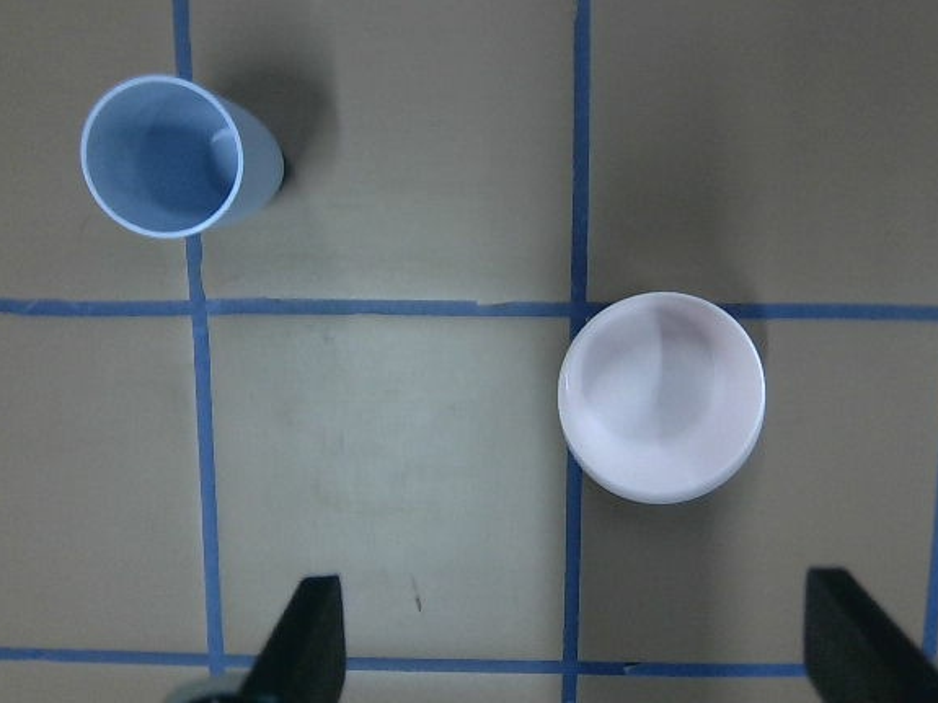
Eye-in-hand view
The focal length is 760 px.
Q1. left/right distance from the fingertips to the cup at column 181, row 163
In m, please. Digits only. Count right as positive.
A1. -0.206

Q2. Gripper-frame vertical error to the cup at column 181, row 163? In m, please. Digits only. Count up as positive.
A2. 0.113

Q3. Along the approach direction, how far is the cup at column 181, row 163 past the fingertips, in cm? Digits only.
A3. 29.4

